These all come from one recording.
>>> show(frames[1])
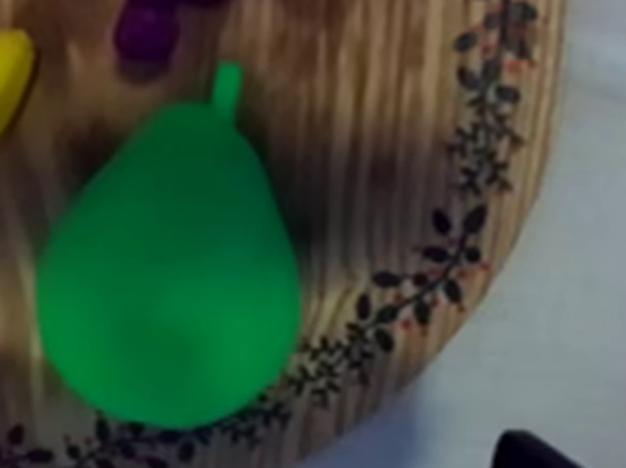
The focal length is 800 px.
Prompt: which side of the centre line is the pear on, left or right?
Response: left

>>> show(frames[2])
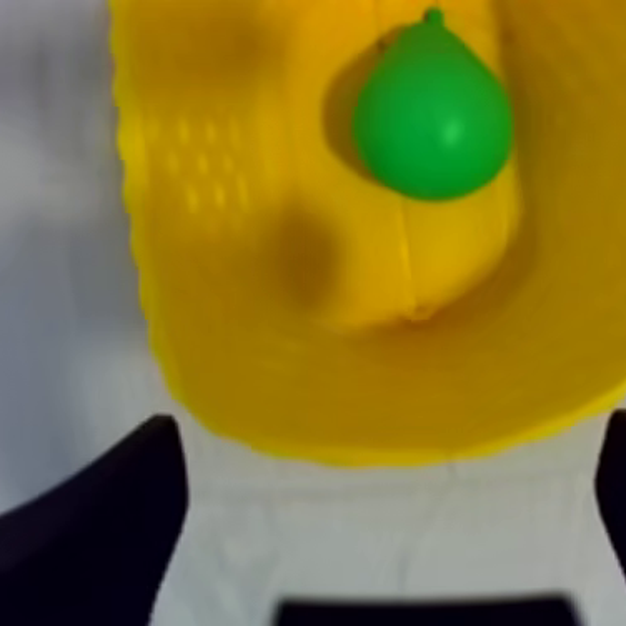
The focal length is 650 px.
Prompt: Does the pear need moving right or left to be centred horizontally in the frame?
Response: left

